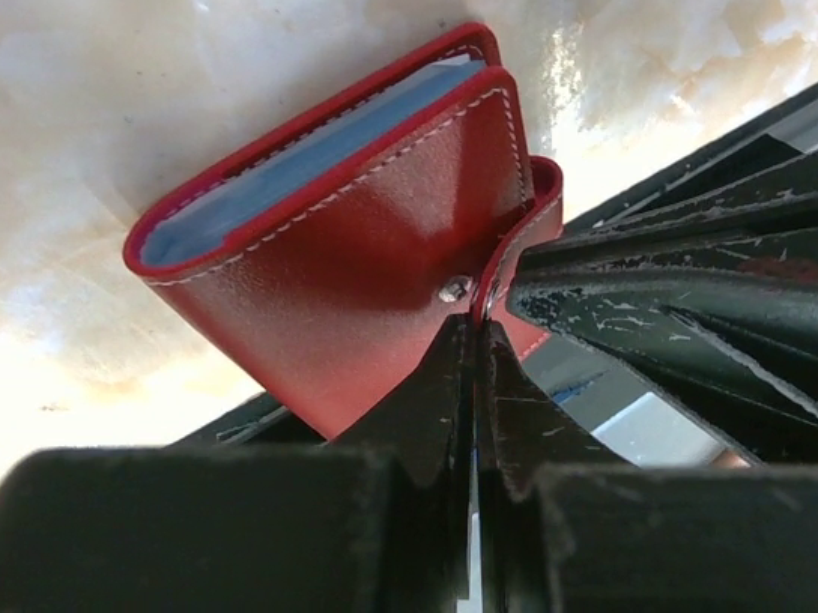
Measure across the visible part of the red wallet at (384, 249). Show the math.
True size ≈ 8.2 cm
Edges: (215, 343), (549, 159)
Size in pixels = sqrt((549 - 215)^2 + (343 - 159)^2) = 381 px
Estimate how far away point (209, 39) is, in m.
0.101
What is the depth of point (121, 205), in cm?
11.0
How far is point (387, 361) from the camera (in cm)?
14.6
